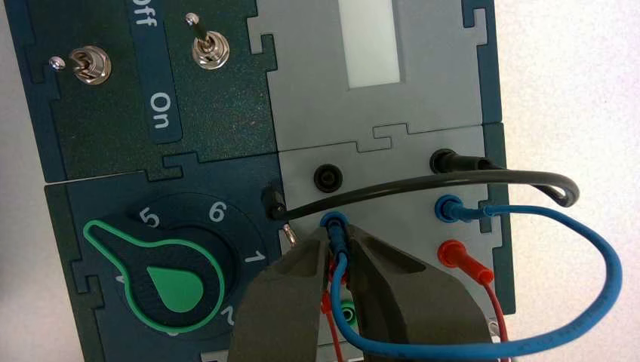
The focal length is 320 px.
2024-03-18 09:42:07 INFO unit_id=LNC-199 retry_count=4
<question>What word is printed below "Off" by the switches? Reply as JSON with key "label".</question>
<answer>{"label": "On"}</answer>
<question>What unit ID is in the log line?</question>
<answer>The unit ID is LNC-199.</answer>
<question>Where along the depth axis is the blue-ringed socket at [333, 220], counting from the camera, in meters? A rough figure will do.</question>
<answer>0.15m</answer>
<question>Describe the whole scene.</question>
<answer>A dark green and grey panel made of interlocking pieces lies on a pale surface, with two metal toggle switches and a green-outlined pointer knob on its left side. Black, blue and red cables are plugged in on the grey part. Dark gripper jaws reach in from the bottom, around a blue plug.</answer>
<question>If you stretched a string from the green knob at [161, 283] straight to the spot at [158, 54], how long would it be, in meters? A rough figure will do.</question>
<answer>0.10m</answer>
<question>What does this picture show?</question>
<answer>A gripper is at a panel with toggle switches, a green pointer knob and coloured cables plugged into it.</answer>
<question>What is the distance between the blue socket at [450, 209] and the blue-ringed socket at [333, 220], measured point to point, in meters? A rough figure will do.</question>
<answer>0.05m</answer>
